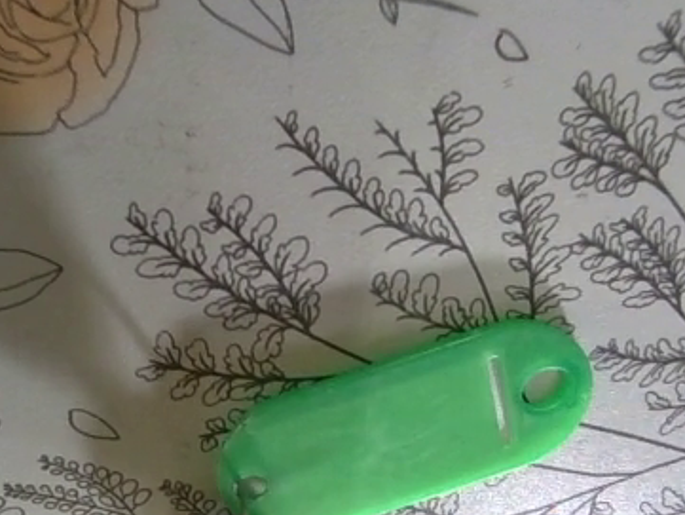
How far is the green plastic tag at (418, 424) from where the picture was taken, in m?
0.092 m
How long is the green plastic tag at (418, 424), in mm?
49 mm
